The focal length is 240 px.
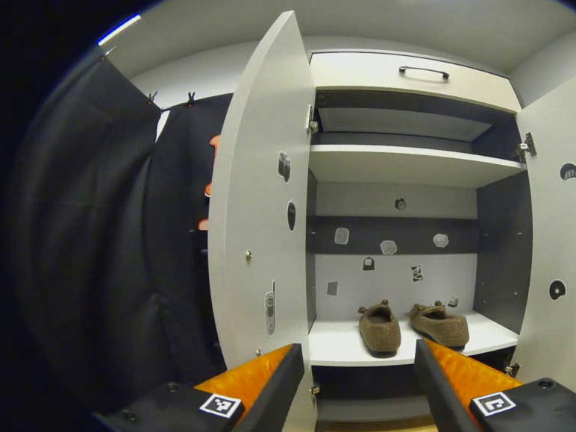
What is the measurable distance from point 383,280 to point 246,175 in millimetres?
571

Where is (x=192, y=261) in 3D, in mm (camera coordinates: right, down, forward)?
(-399, 194, 907)

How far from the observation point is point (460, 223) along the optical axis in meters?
0.583

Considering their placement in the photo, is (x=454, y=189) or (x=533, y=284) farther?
(x=454, y=189)

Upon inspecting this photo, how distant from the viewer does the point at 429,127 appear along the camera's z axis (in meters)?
0.591

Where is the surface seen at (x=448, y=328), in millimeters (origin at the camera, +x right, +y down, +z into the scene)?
(294, 249, 332)

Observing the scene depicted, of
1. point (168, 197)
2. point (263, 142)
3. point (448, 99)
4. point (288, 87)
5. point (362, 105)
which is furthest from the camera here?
point (168, 197)

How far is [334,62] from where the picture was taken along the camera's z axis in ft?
1.646

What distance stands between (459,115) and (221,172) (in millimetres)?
648

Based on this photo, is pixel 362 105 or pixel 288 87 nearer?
pixel 288 87

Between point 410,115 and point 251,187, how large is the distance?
1.883 ft

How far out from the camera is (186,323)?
0.849 metres

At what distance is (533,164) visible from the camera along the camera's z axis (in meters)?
0.307

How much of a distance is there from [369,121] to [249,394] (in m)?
0.743

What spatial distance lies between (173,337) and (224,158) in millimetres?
1007

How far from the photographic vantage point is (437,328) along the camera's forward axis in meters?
0.355

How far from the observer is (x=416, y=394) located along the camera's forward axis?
37.5 cm

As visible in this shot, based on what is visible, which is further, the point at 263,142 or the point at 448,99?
the point at 448,99

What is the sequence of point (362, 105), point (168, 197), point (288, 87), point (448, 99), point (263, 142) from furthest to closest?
1. point (168, 197)
2. point (362, 105)
3. point (448, 99)
4. point (288, 87)
5. point (263, 142)

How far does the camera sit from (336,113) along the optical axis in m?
0.619

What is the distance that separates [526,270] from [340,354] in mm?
481

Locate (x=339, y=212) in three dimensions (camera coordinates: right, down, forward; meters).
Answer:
(0.149, -0.013, 0.675)

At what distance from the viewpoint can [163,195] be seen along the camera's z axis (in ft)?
3.091
